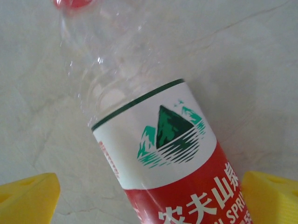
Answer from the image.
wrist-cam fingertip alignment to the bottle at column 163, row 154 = Right by 0.7cm / up by 1.2cm
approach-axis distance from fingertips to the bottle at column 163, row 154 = 0.6cm
